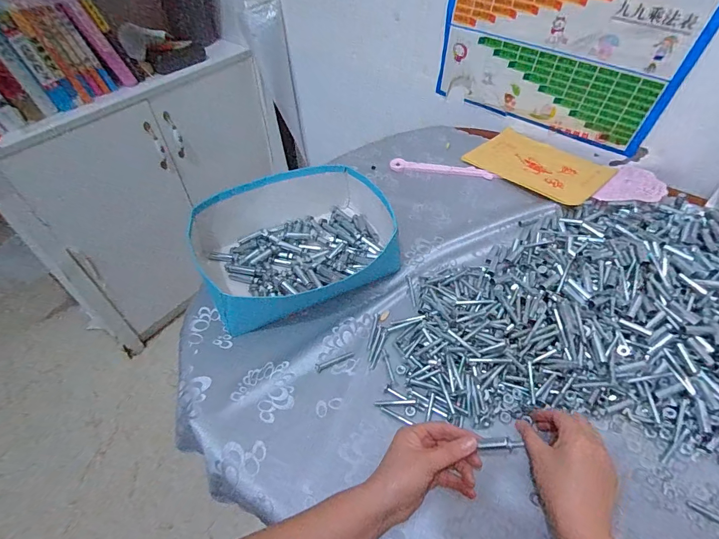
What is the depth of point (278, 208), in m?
0.574
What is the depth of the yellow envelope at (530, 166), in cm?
80.5
